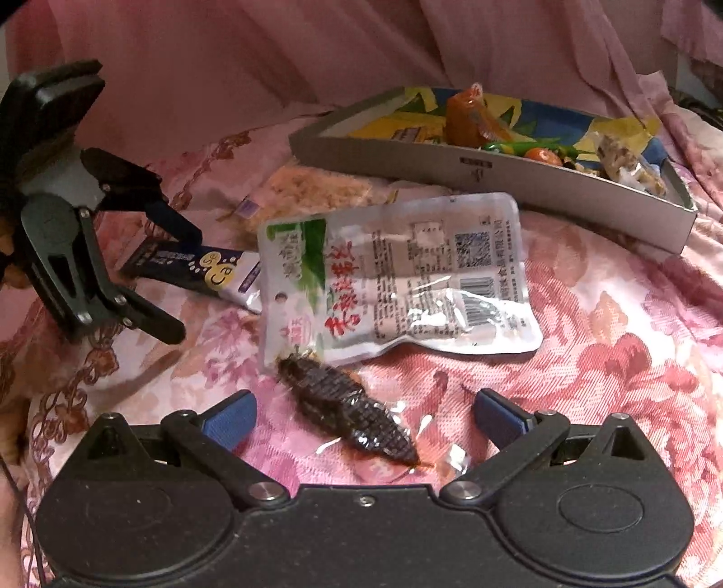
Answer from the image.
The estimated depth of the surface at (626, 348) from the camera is 5.7 in.
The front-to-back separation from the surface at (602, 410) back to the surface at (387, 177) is 5.4 in.
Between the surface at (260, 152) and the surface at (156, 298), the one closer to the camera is the surface at (156, 298).
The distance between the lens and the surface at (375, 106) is 15.2 in.
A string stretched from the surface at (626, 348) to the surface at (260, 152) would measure 15.3 in.
